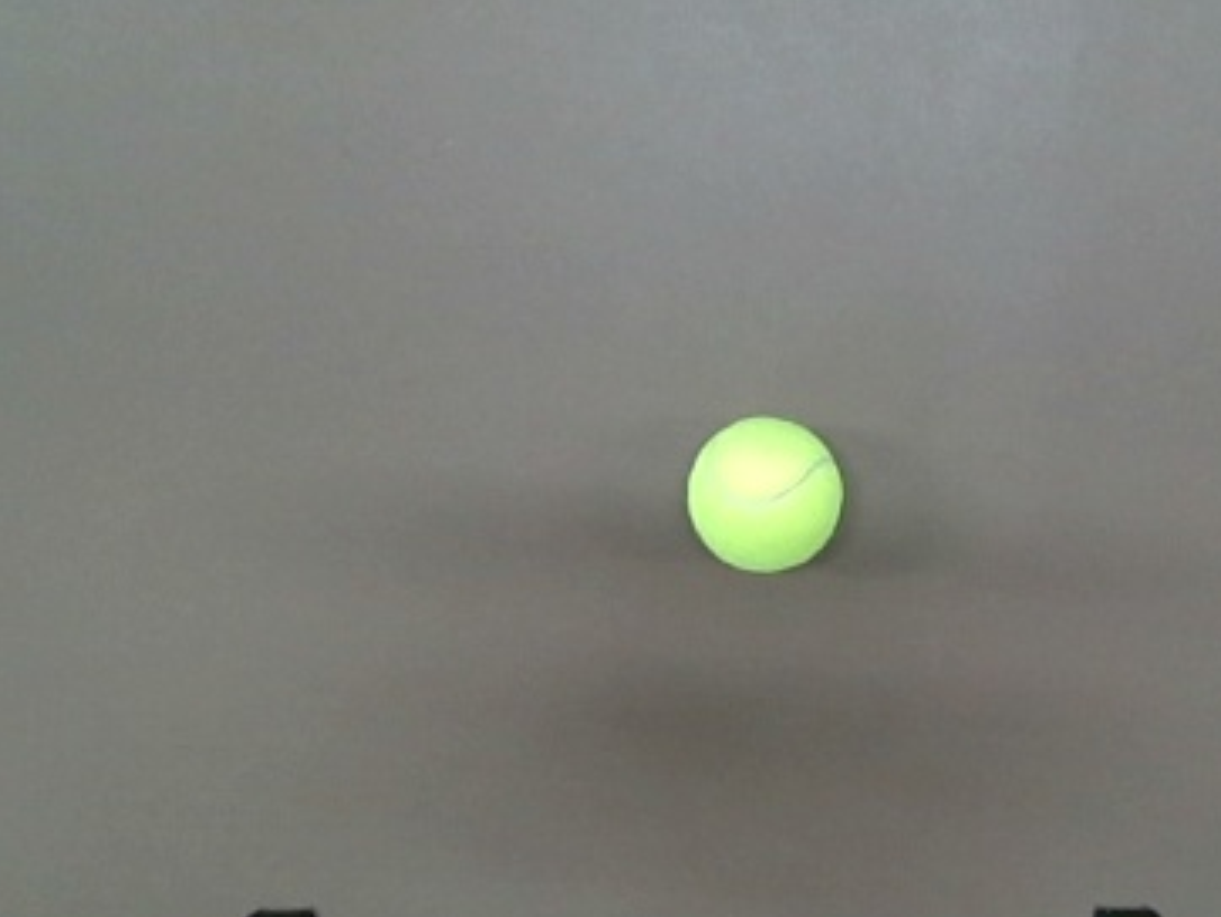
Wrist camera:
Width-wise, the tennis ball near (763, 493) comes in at 6.3 centimetres.
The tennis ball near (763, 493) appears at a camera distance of 53.2 centimetres.
